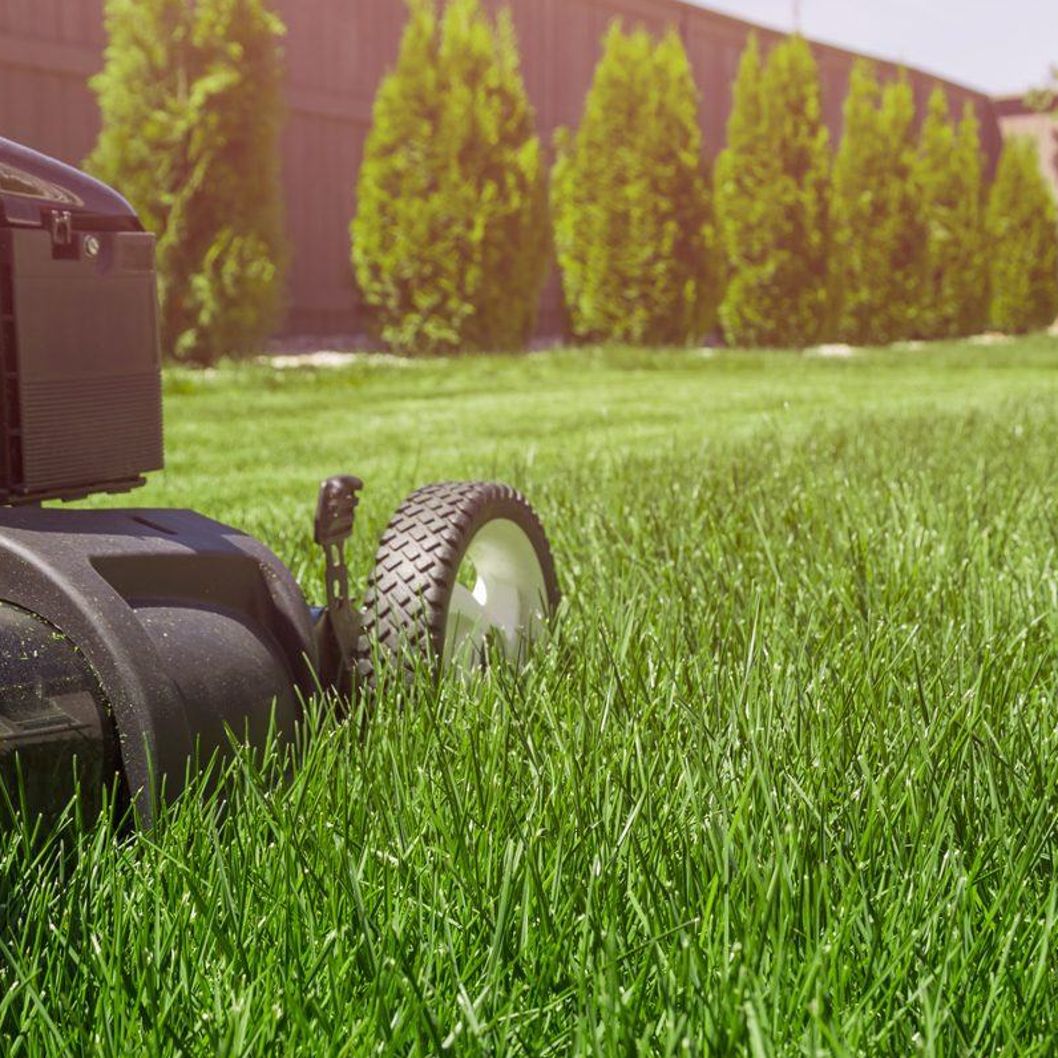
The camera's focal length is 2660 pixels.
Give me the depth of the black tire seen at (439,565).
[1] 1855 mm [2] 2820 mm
[1]
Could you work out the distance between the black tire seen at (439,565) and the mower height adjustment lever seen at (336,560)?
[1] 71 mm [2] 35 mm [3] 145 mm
[1]
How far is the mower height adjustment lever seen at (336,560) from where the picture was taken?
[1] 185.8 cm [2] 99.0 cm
[1]
